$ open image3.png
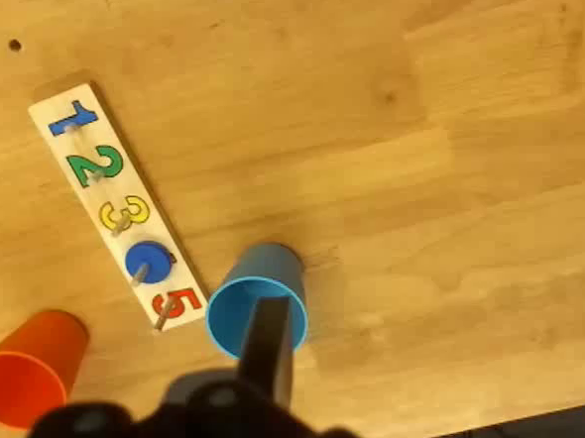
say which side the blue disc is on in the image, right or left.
Left.
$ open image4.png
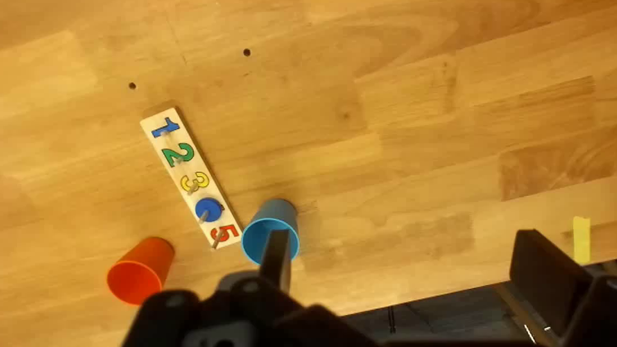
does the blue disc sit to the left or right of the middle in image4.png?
Left.
